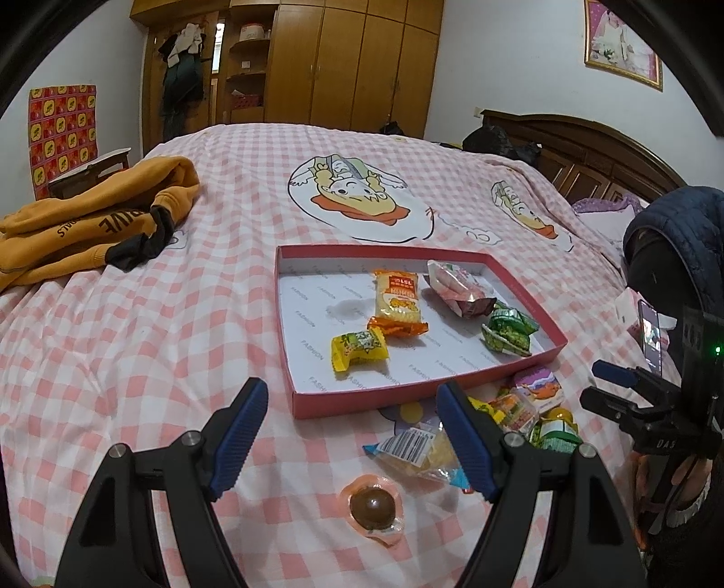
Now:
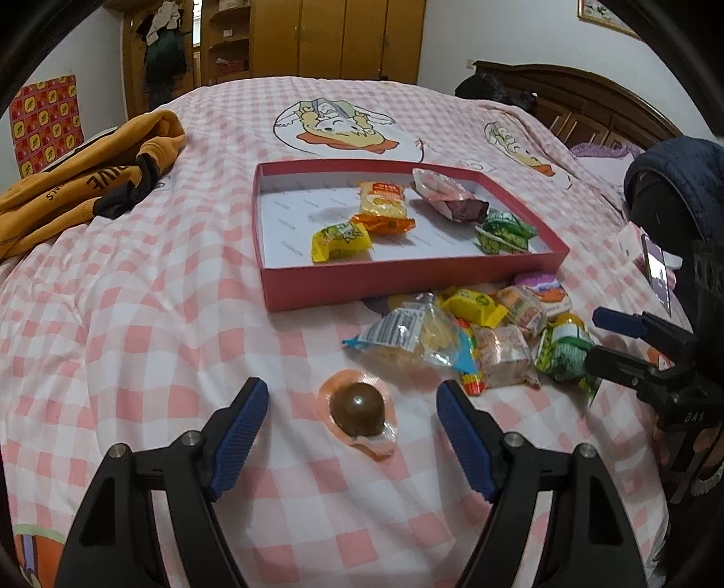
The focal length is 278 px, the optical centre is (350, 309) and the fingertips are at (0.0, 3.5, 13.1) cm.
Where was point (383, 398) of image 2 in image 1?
[394, 498]
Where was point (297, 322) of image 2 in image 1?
[320, 430]
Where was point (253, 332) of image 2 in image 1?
[282, 442]
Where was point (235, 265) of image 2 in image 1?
[259, 366]
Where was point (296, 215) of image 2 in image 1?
[315, 308]
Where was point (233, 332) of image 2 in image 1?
[264, 441]
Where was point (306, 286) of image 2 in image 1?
[330, 401]
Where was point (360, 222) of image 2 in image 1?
[377, 326]
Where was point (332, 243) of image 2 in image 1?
[352, 353]
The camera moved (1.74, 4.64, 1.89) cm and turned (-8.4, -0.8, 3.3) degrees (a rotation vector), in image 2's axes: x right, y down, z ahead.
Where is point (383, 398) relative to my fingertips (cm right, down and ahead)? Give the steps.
Same point in image 1: (394, 498)
Lens distortion: too large to triangulate
Depth ≈ 13.4 cm
Right of the camera ≈ 1.7 cm
Down from the camera ≈ 4.5 cm
From the fingertips = (right, down, depth) - fingertips = (1.7, 4.5, 13.4) - (0.0, 3.5, 13.1) = (1.7, 1.0, 0.3) cm
If I closed now, would that point be between the fingertips? maybe
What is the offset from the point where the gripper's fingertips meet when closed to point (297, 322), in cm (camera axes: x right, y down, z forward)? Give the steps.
Same point in image 1: (320, 430)
Lens distortion: too large to triangulate
Depth ≈ 15.9 cm
Right of the camera = (x - centre x) * depth / focal length = (297 - 350) * 15.9 / 278 = -3.0 cm
Down from the camera = (y - centre y) * depth / focal length = (322 - 309) * 15.9 / 278 = 0.7 cm
From the fingertips = (right, down, depth) - fingertips = (-3.0, 0.7, 15.9) - (0.0, 3.5, 13.1) = (-3.0, -2.8, 2.8) cm
If I closed now, would that point be between the fingertips? no
